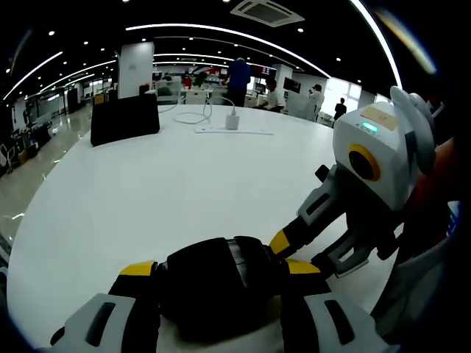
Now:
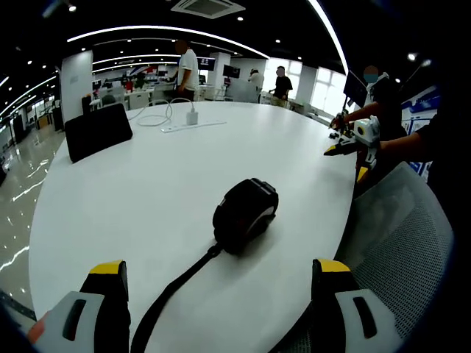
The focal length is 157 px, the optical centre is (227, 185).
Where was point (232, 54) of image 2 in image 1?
[294, 68]
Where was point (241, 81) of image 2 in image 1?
[302, 98]
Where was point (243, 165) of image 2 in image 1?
[271, 190]
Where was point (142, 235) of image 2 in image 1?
[106, 245]
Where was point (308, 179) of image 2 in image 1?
hidden
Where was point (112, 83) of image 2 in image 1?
[172, 77]
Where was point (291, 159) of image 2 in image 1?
hidden
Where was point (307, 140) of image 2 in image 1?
hidden
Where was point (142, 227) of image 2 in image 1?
[111, 236]
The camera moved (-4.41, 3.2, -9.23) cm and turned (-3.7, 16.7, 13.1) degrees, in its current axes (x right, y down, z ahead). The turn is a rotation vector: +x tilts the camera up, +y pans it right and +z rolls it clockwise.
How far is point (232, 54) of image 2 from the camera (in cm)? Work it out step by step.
Same point in image 1: (294, 68)
Lens distortion: too large to triangulate
Estimated depth ≈ 511.7 cm
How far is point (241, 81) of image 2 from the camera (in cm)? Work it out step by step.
Same point in image 1: (302, 98)
Lens distortion: too large to triangulate
Estimated depth ≈ 156.6 cm
